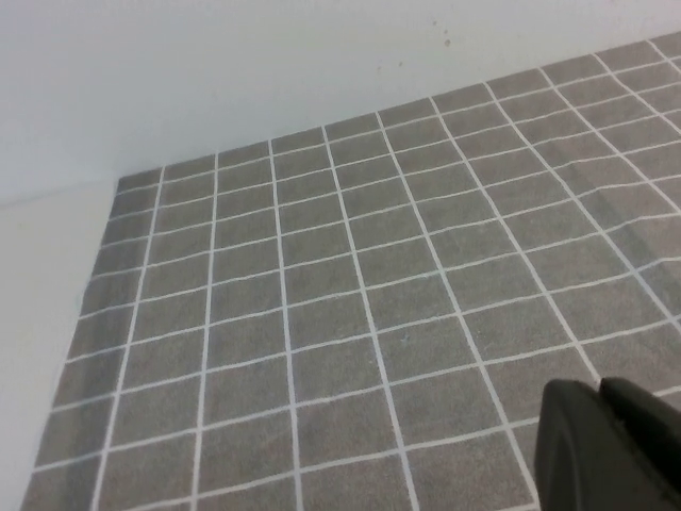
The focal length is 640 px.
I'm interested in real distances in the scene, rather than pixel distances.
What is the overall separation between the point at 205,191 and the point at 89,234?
0.099m

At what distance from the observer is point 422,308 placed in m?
0.375

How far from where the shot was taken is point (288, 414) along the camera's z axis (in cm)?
33.4

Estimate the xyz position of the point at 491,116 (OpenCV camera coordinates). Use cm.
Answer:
(12.9, -12.3, 53.8)

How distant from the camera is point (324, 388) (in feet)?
1.123

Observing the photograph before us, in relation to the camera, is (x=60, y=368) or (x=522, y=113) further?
(x=522, y=113)

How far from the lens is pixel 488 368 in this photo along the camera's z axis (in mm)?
330

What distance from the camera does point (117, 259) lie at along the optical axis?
1.594 feet

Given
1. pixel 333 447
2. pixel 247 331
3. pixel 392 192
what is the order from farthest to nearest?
pixel 392 192, pixel 247 331, pixel 333 447

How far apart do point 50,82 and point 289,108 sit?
20.1 cm

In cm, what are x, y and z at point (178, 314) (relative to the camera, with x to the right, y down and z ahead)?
(-10.3, 3.3, 41.8)

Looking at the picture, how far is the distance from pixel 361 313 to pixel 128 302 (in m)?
0.167

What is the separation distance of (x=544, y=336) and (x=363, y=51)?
0.325 meters

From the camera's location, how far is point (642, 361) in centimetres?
31.4

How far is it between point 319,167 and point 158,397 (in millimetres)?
247

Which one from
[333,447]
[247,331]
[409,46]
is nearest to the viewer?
[333,447]

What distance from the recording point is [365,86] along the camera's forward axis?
579 millimetres

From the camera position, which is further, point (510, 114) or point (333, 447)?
point (510, 114)

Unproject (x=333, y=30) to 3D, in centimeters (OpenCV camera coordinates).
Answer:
(-0.3, -19.7, 54.5)

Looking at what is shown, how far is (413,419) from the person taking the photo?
12.39 inches

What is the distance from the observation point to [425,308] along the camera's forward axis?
14.75 inches

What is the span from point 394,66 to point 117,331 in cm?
33.0

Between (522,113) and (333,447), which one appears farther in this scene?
(522,113)
